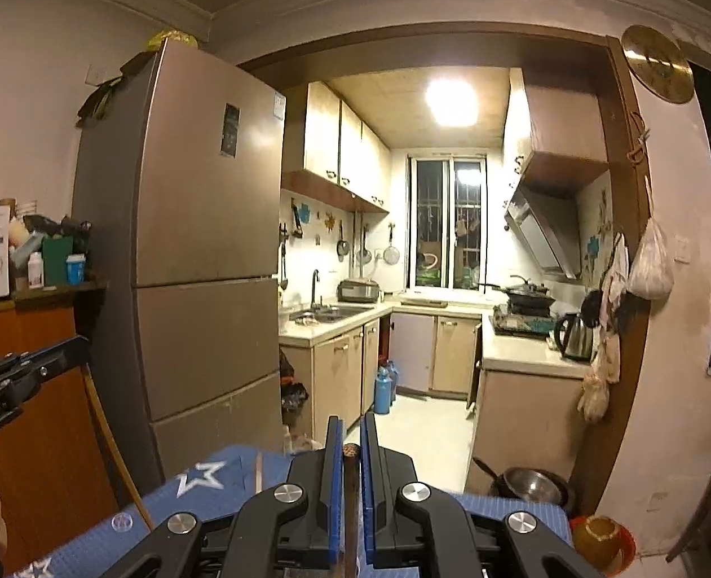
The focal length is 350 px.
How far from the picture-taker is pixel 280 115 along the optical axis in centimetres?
114.2

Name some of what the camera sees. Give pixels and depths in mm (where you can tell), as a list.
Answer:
- pot [528,485]: 1181 mm
- tall fridge [204,265]: 896 mm
- blue star-patterned cloth [85,564]

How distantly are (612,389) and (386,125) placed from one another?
8.350 feet

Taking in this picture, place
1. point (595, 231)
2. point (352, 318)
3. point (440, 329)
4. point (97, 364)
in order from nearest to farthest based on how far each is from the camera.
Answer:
point (97, 364) < point (595, 231) < point (352, 318) < point (440, 329)

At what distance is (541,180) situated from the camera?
1606mm

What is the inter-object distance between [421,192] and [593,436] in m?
2.765

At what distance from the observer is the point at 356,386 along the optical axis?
223.9 cm

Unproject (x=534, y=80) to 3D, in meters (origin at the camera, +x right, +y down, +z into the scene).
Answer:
(0.777, -0.944, 1.184)

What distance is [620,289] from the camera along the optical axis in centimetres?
94.5

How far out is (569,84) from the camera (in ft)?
3.685

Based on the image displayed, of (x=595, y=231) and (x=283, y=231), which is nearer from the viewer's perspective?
(x=595, y=231)

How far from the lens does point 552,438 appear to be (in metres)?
1.244

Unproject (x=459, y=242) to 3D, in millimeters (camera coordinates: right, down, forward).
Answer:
(1026, -475, 3319)

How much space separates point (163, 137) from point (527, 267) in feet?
9.565

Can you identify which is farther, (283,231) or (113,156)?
(283,231)

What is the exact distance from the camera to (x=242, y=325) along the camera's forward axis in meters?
1.053

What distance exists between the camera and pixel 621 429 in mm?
900

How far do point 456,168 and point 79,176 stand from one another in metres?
3.140
